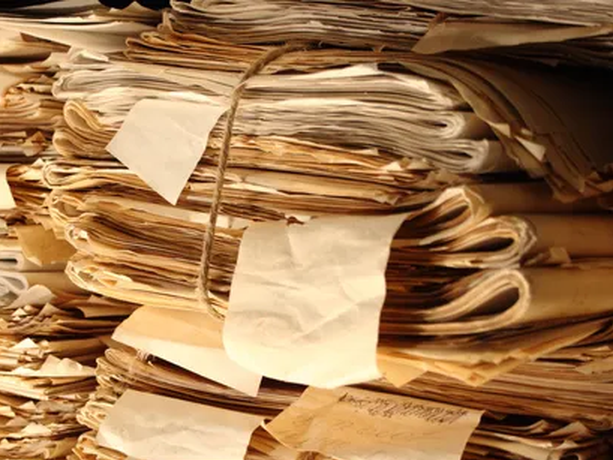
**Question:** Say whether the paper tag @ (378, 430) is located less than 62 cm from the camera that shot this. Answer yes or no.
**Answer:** No

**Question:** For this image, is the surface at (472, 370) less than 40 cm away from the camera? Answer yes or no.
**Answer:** No

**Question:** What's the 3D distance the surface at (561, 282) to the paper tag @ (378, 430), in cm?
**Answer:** 17.1 cm or so.

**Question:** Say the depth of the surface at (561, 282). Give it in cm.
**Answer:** Somewhere near 91.9 cm.

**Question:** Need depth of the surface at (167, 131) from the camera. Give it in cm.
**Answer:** It's about 108.0 cm away.

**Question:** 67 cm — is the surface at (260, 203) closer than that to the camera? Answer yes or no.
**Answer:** No

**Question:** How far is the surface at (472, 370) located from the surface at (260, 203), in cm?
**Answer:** ~19.7 cm

